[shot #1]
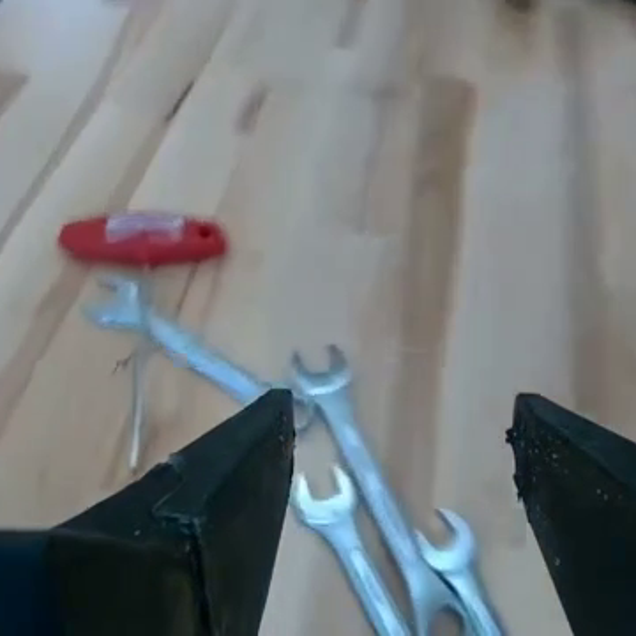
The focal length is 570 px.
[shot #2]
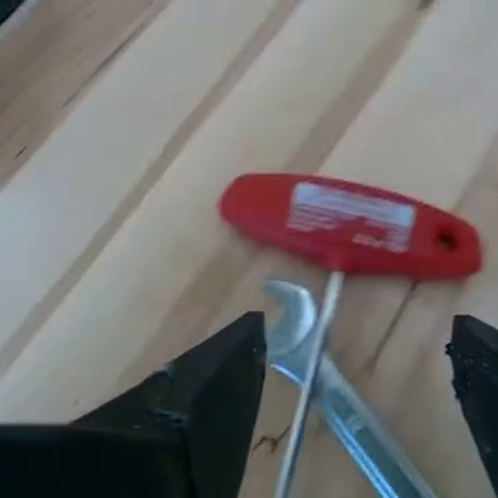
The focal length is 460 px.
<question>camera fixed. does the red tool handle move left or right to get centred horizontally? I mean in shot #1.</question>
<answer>right</answer>
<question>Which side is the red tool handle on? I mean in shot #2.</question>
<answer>right</answer>
